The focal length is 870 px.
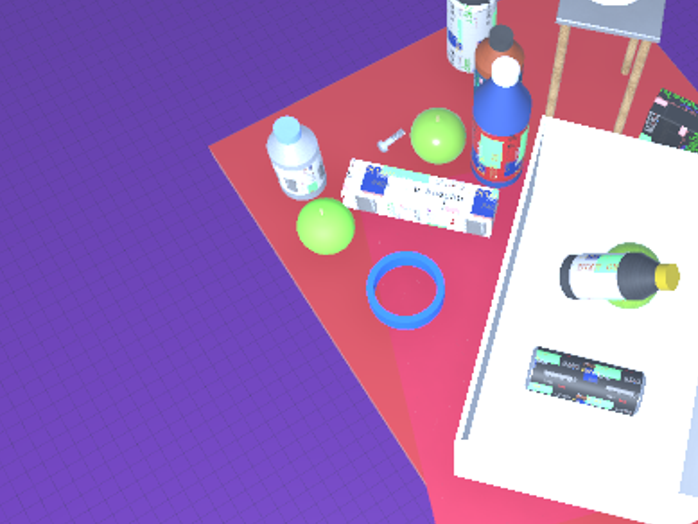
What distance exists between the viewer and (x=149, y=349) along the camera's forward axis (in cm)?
173.8

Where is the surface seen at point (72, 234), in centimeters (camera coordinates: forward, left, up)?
(185.5, 52.5, 4.9)

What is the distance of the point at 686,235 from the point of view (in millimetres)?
1055

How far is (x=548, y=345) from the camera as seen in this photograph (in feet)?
3.336

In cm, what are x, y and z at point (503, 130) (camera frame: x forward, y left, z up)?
(99.1, -17.7, 15.1)

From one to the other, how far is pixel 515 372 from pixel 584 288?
5.41 inches

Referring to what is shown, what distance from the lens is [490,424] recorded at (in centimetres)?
98.6

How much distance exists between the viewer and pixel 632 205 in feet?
3.432

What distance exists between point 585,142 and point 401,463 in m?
0.826

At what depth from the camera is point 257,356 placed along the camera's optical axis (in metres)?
1.708

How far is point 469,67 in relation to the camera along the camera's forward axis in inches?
46.15

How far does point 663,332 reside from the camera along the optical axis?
3.301ft
